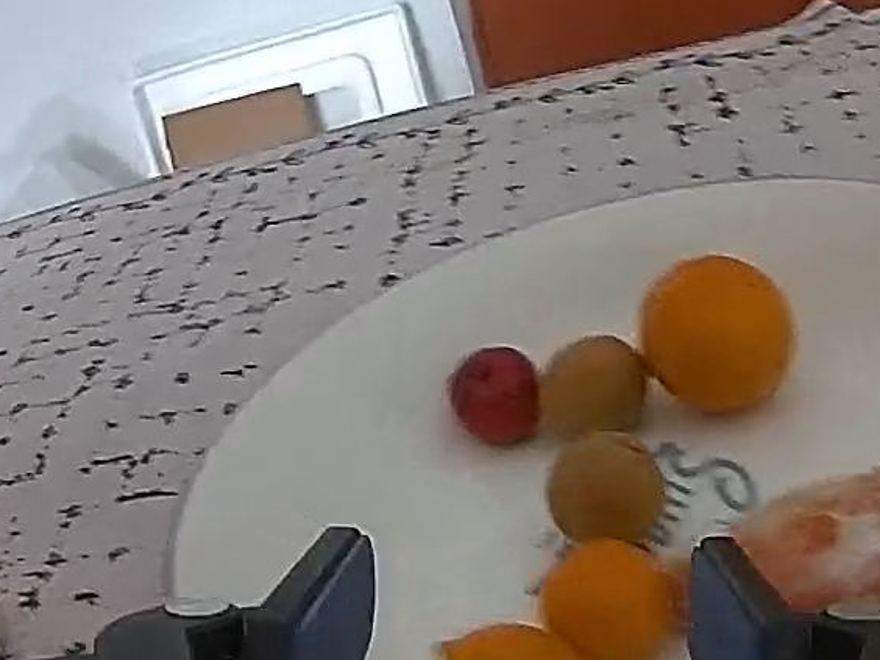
Does the small orange fruit seen at column 712, row 323 come after or before the image centre in a right-to-left scan?
A: before
B: after
A: before
To approach the small orange fruit seen at column 712, row 323 from the side away from the red fruit seen at column 495, row 393, do I come in from the left or right, in the camera view?
A: left
B: right
B: right
Sorting the image centre and the whole orange seen at column 609, row 598 by x ascending, which comes first, the object or the centre?
A: the object
B: the centre
B: the centre
